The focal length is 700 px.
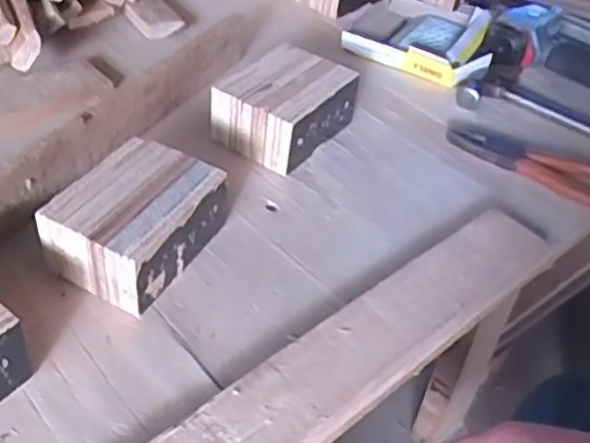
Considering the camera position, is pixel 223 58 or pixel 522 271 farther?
pixel 223 58

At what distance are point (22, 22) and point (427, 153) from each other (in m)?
0.421

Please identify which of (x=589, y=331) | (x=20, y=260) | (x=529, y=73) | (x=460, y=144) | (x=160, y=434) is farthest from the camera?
(x=589, y=331)

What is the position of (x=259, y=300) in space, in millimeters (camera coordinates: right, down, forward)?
(-27, 61, 547)

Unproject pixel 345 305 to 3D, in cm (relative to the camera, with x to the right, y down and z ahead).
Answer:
(3.8, 6.4, 54.4)

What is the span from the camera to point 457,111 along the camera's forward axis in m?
0.753

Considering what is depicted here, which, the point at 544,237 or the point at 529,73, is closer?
the point at 544,237

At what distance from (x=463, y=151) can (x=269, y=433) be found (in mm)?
370

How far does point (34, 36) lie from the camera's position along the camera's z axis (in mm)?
679

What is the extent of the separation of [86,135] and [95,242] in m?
0.147

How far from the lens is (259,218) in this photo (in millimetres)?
614

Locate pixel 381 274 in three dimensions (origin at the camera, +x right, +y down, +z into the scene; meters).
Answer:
(0.069, 0.042, 0.570)

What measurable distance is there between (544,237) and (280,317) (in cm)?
25.3

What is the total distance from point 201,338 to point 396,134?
0.321 metres

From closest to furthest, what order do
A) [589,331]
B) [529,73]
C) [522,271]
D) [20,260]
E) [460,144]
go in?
[20,260] → [522,271] → [460,144] → [529,73] → [589,331]

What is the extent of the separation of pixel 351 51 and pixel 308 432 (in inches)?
19.67

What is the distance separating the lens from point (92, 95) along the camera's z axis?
2.331ft

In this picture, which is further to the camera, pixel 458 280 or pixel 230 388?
pixel 458 280

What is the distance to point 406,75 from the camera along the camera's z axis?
2.619ft

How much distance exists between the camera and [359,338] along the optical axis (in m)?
0.507

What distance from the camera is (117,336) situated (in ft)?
1.652

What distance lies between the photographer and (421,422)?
3.766 feet

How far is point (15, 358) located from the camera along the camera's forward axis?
0.445 meters
